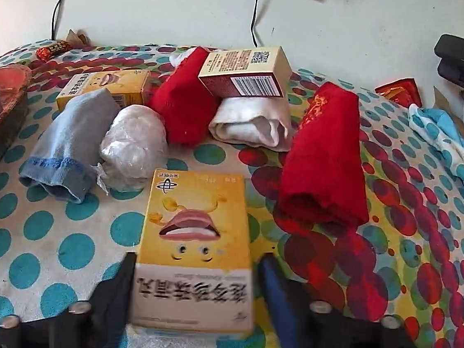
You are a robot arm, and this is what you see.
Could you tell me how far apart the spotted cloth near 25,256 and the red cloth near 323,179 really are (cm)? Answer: ~18.8 centimeters
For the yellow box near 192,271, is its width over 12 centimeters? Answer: No
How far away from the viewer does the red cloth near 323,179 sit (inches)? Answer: ~5.2 inches
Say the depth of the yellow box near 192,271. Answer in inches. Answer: ~4.0 inches
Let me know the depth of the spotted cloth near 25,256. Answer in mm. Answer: ~131 millimeters
